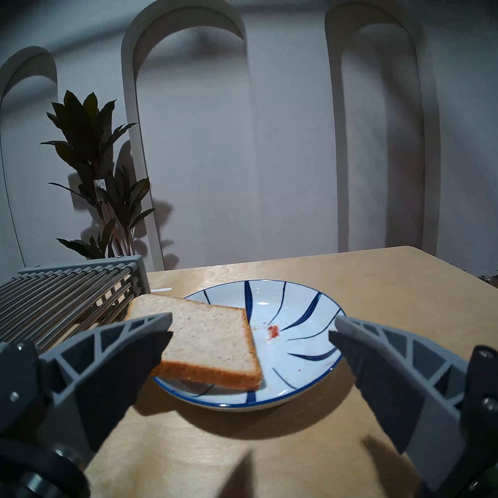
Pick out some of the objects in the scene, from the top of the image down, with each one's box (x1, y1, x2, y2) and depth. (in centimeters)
1. green potted plant: [42, 91, 153, 259]; 117.9 cm
2. blue and white plate: [155, 280, 345, 411]; 28.1 cm
3. white bread slice: [125, 294, 263, 390]; 22.2 cm

